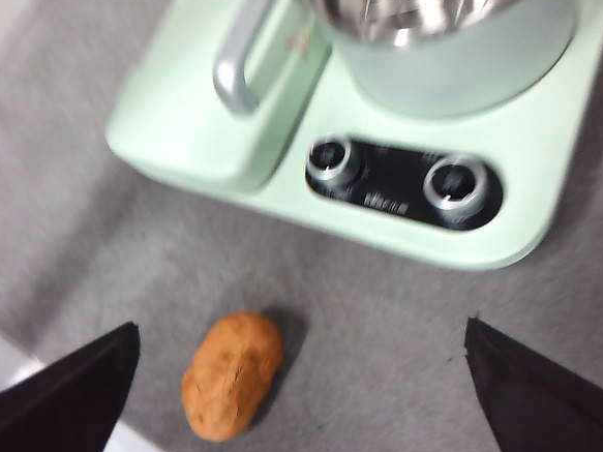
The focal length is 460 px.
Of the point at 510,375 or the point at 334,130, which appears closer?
the point at 510,375

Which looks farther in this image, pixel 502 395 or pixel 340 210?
pixel 340 210

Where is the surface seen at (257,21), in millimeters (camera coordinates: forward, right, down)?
(322, -31, -141)

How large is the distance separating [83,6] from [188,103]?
442 millimetres

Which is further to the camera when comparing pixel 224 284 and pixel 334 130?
pixel 224 284

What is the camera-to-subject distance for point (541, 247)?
0.30 meters

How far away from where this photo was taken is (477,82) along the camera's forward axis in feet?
0.88

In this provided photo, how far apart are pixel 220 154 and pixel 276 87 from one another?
0.209ft

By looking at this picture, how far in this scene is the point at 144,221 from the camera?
47.0 cm

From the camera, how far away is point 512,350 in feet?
0.34

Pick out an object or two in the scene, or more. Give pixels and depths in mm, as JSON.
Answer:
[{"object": "potato", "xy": [233, 374], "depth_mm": 317}]

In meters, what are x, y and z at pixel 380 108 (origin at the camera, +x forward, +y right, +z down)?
(0.327, 0.055, -0.083)

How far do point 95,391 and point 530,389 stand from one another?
0.294ft

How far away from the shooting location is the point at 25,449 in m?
0.08

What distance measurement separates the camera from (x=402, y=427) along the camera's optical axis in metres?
0.30

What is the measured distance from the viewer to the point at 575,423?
8.0cm

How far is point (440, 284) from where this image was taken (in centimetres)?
32.3

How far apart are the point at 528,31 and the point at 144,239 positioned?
0.37m
